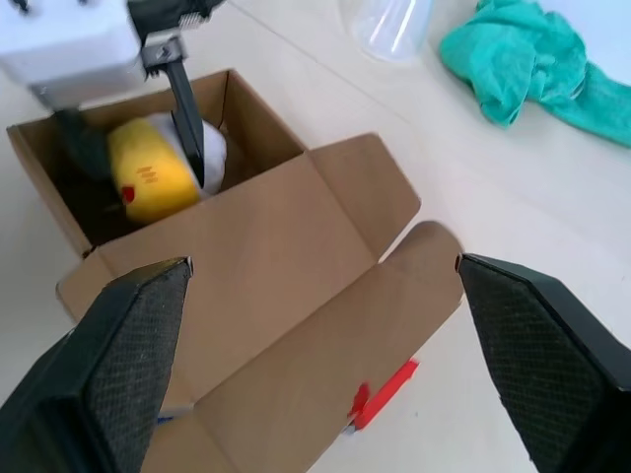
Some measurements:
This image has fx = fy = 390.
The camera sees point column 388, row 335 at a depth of 0.212m.
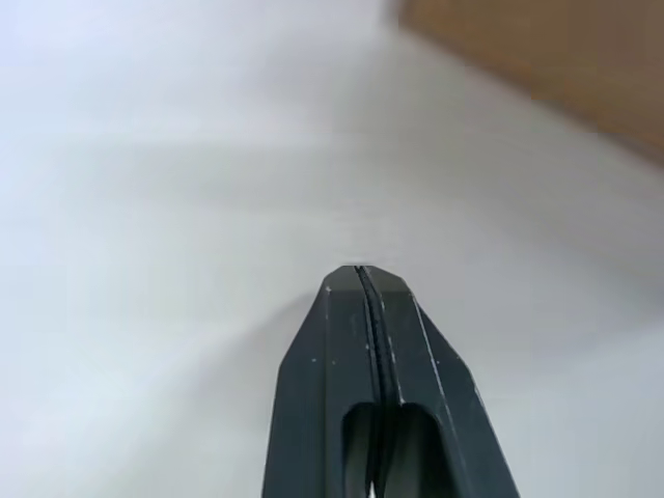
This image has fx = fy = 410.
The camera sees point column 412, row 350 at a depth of 0.064m.
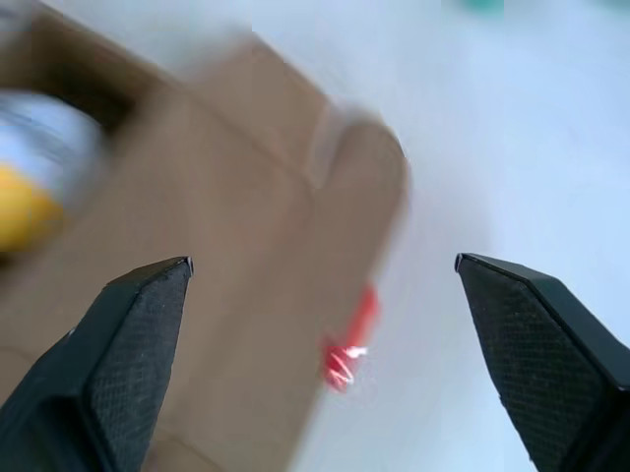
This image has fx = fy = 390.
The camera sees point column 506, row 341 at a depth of 0.079m.
